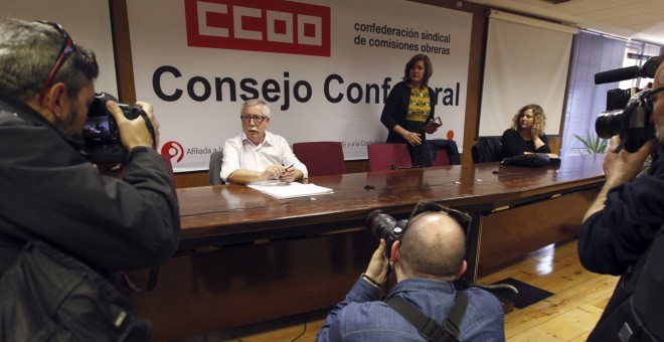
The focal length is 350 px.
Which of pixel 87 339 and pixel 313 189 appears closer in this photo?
pixel 87 339

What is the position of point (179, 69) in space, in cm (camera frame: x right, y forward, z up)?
(-126, 292, 83)

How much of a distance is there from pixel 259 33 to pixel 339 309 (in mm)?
2824

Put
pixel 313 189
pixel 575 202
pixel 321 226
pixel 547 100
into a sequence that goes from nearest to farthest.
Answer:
pixel 321 226 < pixel 313 189 < pixel 575 202 < pixel 547 100

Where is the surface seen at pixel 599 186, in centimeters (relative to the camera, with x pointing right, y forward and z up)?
(206, 273, -12)

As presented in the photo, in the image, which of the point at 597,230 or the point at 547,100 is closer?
the point at 597,230

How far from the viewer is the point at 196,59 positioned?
9.76 ft

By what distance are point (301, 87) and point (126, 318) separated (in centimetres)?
302

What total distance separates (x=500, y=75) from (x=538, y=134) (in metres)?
1.82

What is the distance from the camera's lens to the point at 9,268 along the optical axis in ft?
1.82

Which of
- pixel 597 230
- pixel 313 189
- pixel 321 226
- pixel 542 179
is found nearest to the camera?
pixel 597 230

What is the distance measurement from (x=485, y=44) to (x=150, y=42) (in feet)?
12.4

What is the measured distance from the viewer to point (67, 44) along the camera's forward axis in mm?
624

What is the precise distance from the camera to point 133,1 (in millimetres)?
2713

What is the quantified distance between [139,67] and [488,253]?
2.89m

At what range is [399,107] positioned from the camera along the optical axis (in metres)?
3.39

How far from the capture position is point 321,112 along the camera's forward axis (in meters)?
3.60

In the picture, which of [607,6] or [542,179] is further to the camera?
[607,6]

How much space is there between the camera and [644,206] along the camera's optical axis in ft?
2.25

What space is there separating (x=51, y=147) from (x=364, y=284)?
77 cm

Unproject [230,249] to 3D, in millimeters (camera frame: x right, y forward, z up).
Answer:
(-435, 1521, -339)

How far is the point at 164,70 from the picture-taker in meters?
2.88

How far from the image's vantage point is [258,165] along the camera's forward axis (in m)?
2.39
